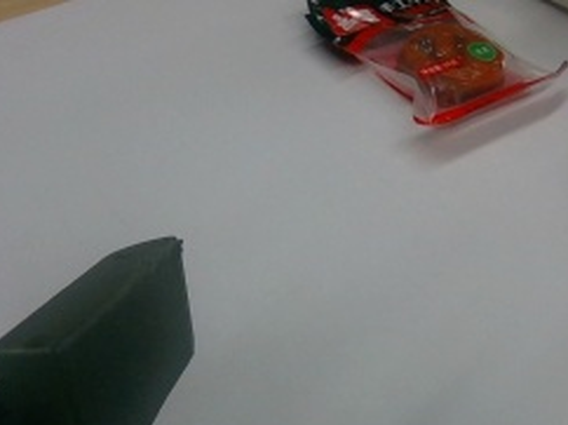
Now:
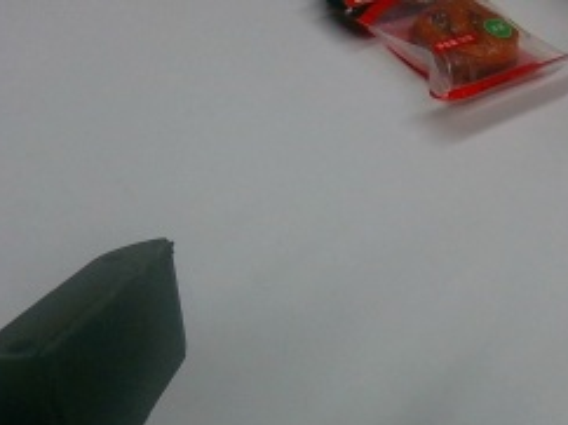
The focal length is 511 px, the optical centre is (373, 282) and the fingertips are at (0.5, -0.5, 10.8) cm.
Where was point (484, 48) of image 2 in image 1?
[469, 71]
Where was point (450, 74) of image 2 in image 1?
[435, 99]
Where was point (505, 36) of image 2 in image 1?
[489, 59]
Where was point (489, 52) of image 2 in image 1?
[473, 76]
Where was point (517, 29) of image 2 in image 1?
[501, 50]
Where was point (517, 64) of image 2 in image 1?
[503, 85]
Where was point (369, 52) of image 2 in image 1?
[358, 78]
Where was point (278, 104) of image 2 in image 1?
[268, 132]
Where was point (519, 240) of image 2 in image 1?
[507, 257]
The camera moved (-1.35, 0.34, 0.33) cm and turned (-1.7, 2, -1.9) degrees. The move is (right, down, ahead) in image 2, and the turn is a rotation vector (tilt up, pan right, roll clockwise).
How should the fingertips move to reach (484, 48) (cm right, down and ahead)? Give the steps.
Match in image 1: (469, 71)
Lens distortion: small
With the camera's turn undone = (469, 71) rotated by (1.7, -2, 1.9) degrees = (459, 57)
Shift in x = 459 - 484 = -25 px
Pixels from centre = 459 - 373 = 86 px
Depth = (focal length * move right - pixels from centre * move ahead) / shift = (511 * (-1.35) - 86 * 0.33) / (-25) = (-689.85 - 28.38) / (-25) = -718.23 / (-25) = 28.7 cm
Right of the camera = (x - centre x) * depth / focal length = (484 - 373) * 28.7 / 511 = 6.2 cm
Down from the camera = (y - centre y) * depth / focal length = (48 - 282) * 28.7 / 511 = -13.1 cm
From the fingertips = (right, down, depth) - fingertips = (6.2, -13.1, 28.7) - (0.5, -0.5, 10.8) = (5.7, -12.6, 17.9) cm
Would closing now pinch that exact spot? no
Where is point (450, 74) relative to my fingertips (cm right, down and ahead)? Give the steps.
Match in image 1: (435, 99)
Lens distortion: small
With the camera's turn undone = (435, 99) rotated by (1.7, -2, 1.9) degrees = (424, 84)
Shift in x = 424 - 450 = -26 px
Pixels from centre = 424 - 373 = 51 px
Depth = (focal length * move right - pixels from centre * move ahead) / shift = (511 * (-1.35) - 51 * 0.33) / (-26) = (-689.85 - 16.83) / (-26) = -706.68 / (-26) = 27.2 cm
Right of the camera = (x - centre x) * depth / focal length = (450 - 373) * 27.2 / 511 = 4.1 cm
Down from the camera = (y - centre y) * depth / focal length = (74 - 282) * 27.2 / 511 = -11.1 cm
From the fingertips = (right, down, depth) - fingertips = (4.1, -11.1, 27.2) - (0.5, -0.5, 10.8) = (3.6, -10.6, 16.4) cm
Would closing now pinch that exact spot? no
